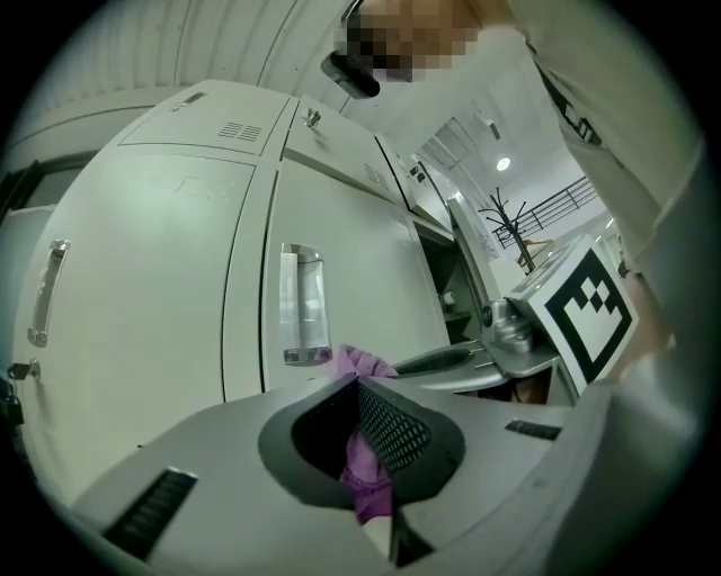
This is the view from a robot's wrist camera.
From the viewpoint of this photo, pixel <510, 225> is 997 millimeters away.
The 3D distance between pixel <357, 248> and pixel <220, 241> comes to 155 millimeters.
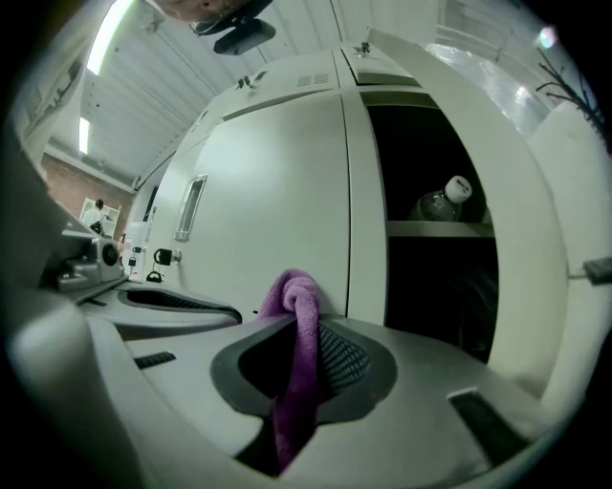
From the viewpoint of this photo, the locker door seen at <278, 180> is 152 millimeters away.
The 3D distance between pixel <234, 286> and the locker door seen at <278, 180> comes to 121 millimeters.
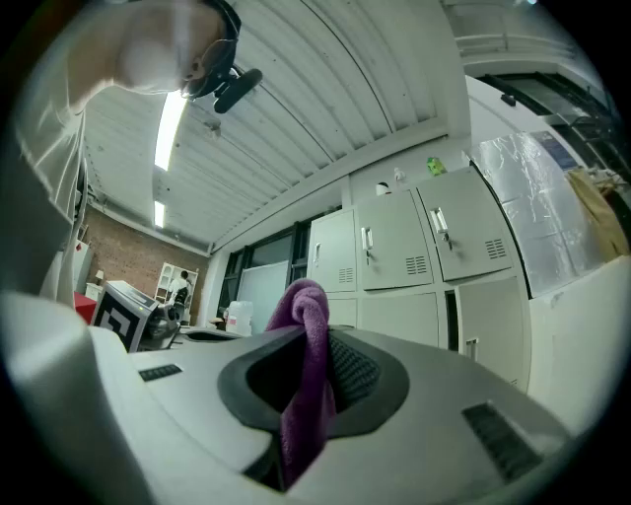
From the viewpoint of this photo, pixel <264, 258> is 2791 millimeters away.
The 3D distance between pixel <360, 276> and pixel <390, 301> comes to 163 millimeters.
